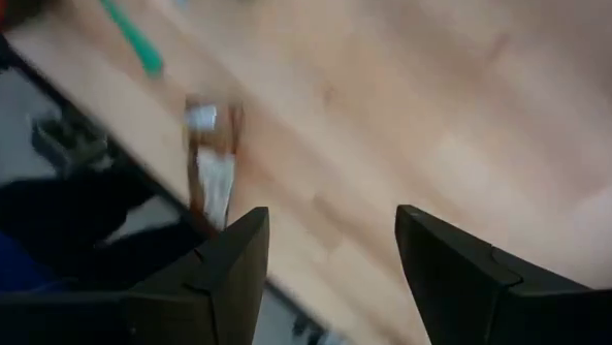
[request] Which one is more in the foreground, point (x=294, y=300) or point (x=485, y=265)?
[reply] point (x=485, y=265)
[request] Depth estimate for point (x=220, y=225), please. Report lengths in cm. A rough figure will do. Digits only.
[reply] 30
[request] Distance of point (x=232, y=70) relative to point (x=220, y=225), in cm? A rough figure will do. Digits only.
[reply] 13
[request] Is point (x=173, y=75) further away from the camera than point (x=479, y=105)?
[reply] yes
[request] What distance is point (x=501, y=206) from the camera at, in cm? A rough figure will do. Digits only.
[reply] 26
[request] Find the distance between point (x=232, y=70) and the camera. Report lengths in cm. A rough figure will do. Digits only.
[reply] 28
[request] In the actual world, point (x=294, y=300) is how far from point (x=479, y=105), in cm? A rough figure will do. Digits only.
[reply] 26
